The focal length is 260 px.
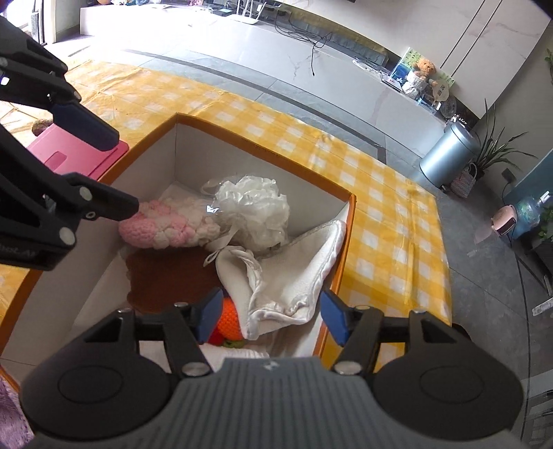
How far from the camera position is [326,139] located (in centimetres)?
48.5

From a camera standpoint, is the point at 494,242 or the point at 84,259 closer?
the point at 84,259

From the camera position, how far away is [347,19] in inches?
45.78

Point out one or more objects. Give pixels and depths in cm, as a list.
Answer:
- pink flat tray [73,152]: 17.4 cm
- plastic-wrapped white puff [256,207]: 22.2 cm
- brown mat [173,276]: 23.2 cm
- orange-rimmed white box [256,162]: 25.9 cm
- orange knitted ball [230,318]: 21.2 cm

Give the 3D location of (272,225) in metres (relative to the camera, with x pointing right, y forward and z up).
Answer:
(0.000, 0.243, 0.007)

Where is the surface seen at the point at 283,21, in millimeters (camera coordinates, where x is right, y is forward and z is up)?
(75, 1281, 1386)

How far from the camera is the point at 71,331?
192 millimetres

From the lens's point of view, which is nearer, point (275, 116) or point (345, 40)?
point (275, 116)

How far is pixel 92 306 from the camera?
0.217 metres

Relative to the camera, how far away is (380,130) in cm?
147.7

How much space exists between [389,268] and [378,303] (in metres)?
0.063

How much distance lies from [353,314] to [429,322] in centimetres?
3.2

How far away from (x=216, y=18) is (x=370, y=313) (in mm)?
1782

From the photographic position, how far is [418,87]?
4.054 ft

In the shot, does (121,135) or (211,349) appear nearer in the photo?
(211,349)

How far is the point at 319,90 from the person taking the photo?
1409 millimetres

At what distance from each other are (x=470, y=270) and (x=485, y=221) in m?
0.681

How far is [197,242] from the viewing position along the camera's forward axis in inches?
9.47
